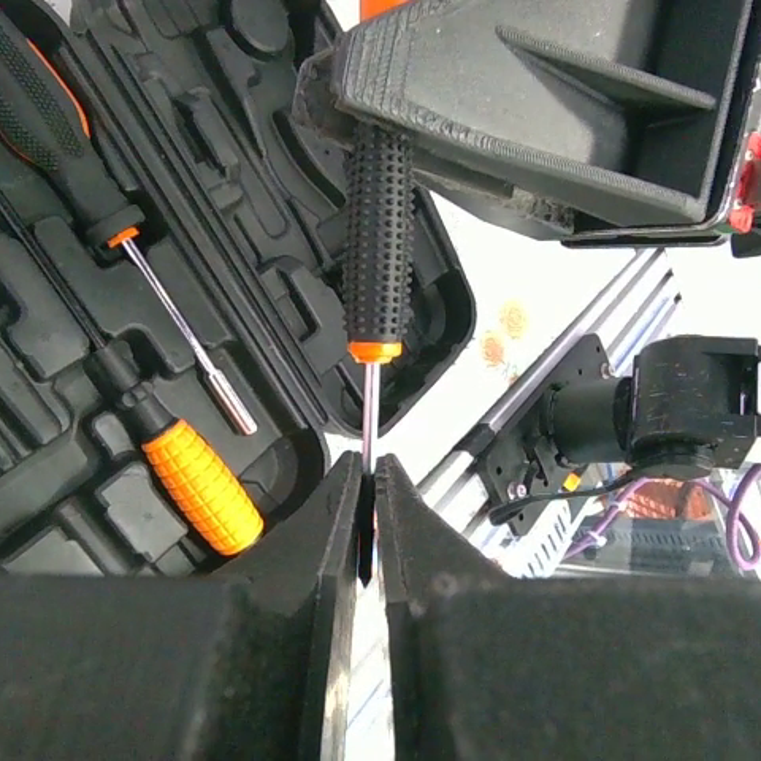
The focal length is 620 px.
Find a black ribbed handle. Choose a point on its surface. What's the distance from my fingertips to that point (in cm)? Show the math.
Where the fingertips would meet: pixel (365, 466), depth ≈ 14.9 cm
Black ribbed handle: pixel (379, 257), depth ≈ 11.9 cm
Forward = object depth - fingertip depth = 11.9 - 14.9 = -3.0 cm
Right of the fingertips ≈ 0.4 cm
Down from the fingertips ≈ -4.4 cm
Straight-line distance = sqrt(forward^2 + right^2 + down^2) = sqrt((-3.0)^2 + 0.4^2 + (-4.4)^2) = 5.3 cm
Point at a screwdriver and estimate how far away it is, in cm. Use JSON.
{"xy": [30, 107], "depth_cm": 22.9}
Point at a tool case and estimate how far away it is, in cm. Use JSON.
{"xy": [22, 463], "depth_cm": 23.3}
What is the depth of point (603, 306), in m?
0.572
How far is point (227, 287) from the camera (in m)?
0.278
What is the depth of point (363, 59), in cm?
10.2
